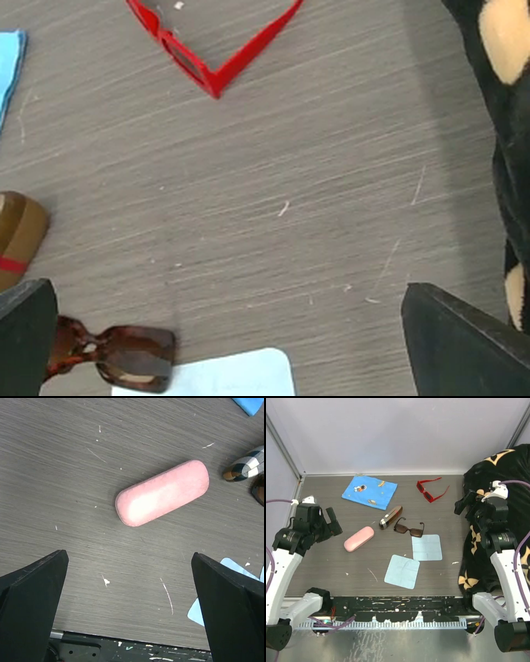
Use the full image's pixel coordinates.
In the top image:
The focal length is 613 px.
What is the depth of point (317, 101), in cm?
44.3
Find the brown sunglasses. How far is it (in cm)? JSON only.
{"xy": [131, 356], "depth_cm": 43.8}
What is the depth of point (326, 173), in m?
0.425
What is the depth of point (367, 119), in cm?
42.5
